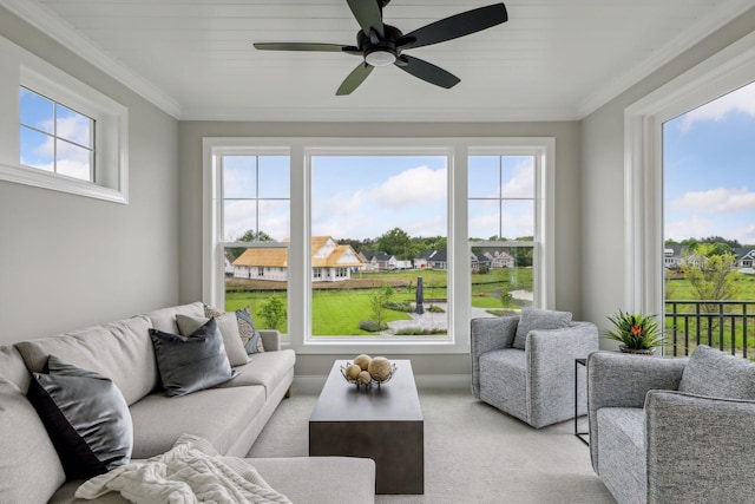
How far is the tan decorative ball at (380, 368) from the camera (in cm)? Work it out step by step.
Endpoints: (367, 369), (393, 369)
Physical span ≈ 16.9 cm
Apparent span = 393 − 367 = 26 px
Focal length ≈ 420 px
Distance from the camera = focal length × physical span ÷ apparent span = 420 × 16.9 ÷ 26 = 273.0 cm
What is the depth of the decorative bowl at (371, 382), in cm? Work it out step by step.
Endpoints: (339, 370), (397, 370)
Physical span ≈ 36.9 cm
Apparent span = 397 − 339 = 58 px
Distance from the camera = focal length × physical span ÷ apparent span = 420 × 36.9 ÷ 58 = 267.2 cm
